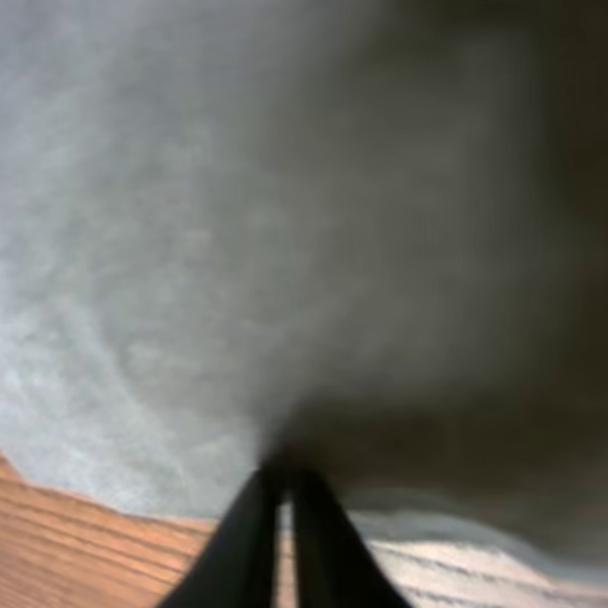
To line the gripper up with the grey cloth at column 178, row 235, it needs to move 1.8 cm to the left.
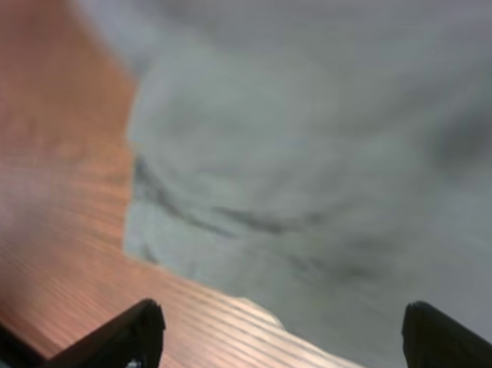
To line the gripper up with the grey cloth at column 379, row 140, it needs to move 6.0 cm to the right.
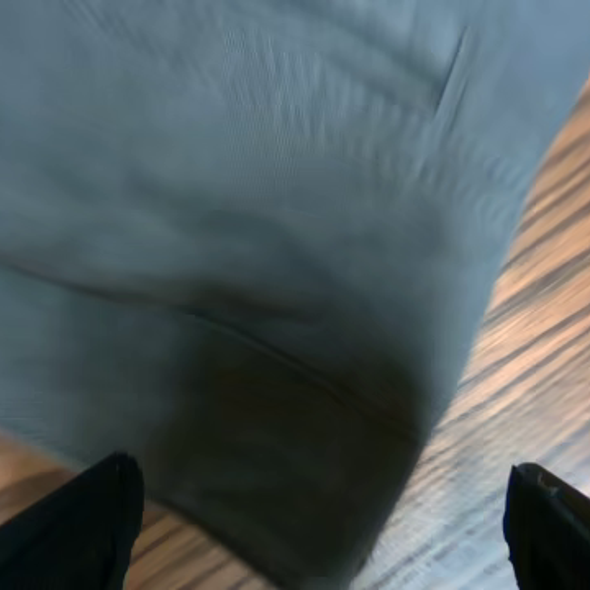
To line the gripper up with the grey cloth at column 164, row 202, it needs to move 3.5 cm to the left.
